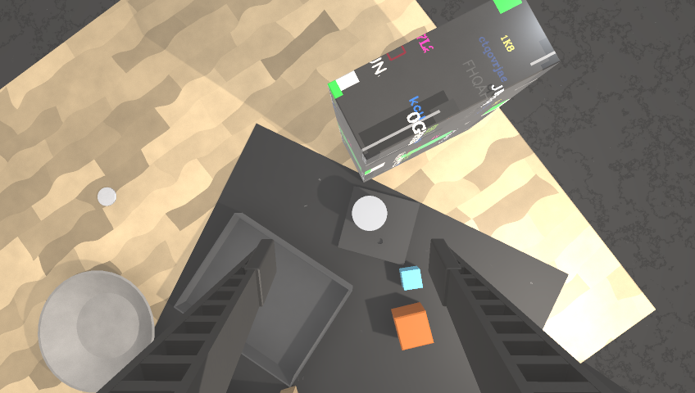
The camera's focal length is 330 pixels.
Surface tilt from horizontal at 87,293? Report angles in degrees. 29
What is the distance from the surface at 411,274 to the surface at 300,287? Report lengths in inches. 5.6
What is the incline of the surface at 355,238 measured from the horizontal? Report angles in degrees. 0
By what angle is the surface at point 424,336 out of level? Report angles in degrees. 0
